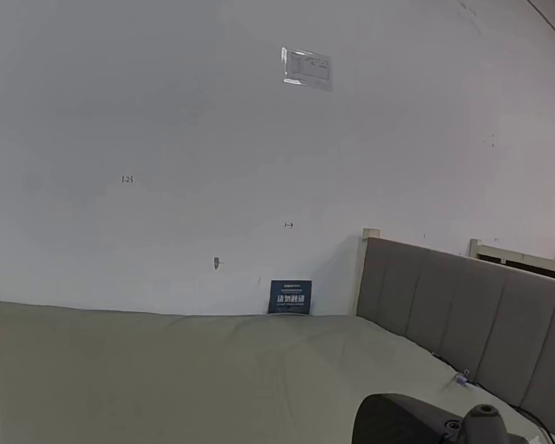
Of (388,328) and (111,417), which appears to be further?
(388,328)

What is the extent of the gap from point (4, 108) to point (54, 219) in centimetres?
47.2

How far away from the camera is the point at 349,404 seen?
59.0 cm

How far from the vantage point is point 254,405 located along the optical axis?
0.56 meters

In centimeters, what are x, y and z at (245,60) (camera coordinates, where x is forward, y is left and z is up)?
(111.9, 9.0, 61.0)

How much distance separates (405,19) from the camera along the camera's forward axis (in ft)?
4.62

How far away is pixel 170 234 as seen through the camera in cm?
105.5

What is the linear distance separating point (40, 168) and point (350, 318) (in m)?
1.25

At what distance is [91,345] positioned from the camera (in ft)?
2.18

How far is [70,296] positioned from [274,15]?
1.36m

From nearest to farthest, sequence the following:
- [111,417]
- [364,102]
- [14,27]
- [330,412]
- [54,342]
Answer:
[111,417], [330,412], [54,342], [14,27], [364,102]

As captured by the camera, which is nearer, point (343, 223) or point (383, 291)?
point (383, 291)

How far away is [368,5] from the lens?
1.32 m

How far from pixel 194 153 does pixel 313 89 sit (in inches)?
21.66

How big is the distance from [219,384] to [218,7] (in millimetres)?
1278

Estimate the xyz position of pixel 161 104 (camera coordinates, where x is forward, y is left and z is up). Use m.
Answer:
(1.016, 0.386, 0.420)

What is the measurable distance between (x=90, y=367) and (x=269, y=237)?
0.77 metres

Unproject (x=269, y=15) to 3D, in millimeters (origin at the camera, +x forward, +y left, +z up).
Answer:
(1146, -21, 834)

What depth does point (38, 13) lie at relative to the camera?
0.80 metres

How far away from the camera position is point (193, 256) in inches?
42.86

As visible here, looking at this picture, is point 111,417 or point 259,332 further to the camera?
point 259,332

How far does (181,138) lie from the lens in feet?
3.44

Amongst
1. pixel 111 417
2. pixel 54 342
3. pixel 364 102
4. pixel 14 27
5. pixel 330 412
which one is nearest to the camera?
pixel 111 417
